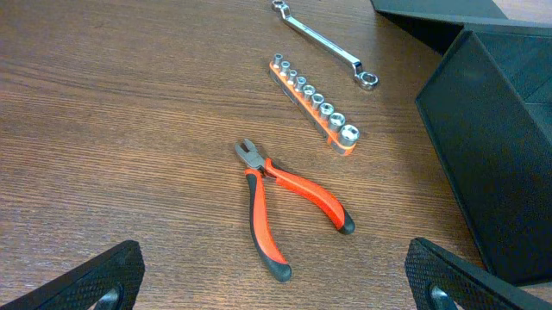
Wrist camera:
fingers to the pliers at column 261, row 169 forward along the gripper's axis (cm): 11.9
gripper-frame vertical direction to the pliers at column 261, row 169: down
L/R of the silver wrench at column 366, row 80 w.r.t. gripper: right
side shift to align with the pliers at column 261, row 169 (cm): left by 1.1
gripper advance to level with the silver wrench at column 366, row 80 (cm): 22.4
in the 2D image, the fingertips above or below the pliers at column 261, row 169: below
